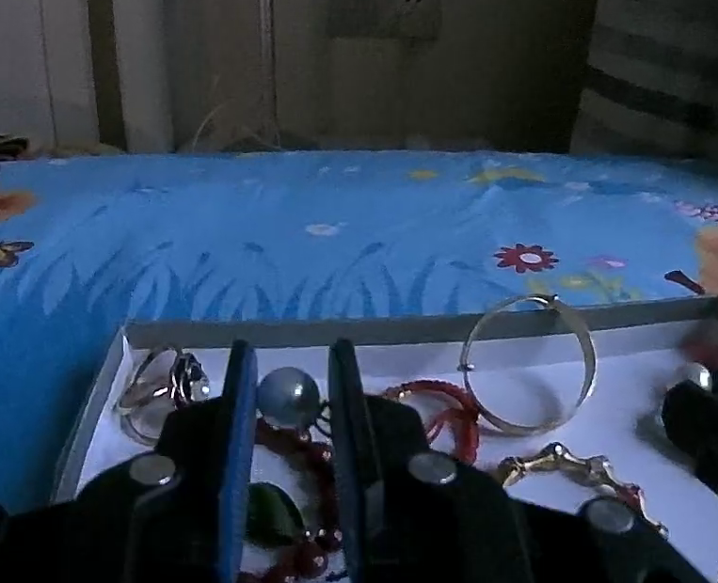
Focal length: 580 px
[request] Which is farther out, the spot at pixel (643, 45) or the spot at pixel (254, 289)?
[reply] The spot at pixel (643, 45).
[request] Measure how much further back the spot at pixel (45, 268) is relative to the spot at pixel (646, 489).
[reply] About 10.7 cm.
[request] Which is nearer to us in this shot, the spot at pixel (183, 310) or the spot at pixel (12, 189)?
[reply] The spot at pixel (183, 310).
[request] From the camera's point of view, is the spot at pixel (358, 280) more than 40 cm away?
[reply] No.
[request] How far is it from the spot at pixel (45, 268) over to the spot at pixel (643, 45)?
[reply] About 67.5 cm.
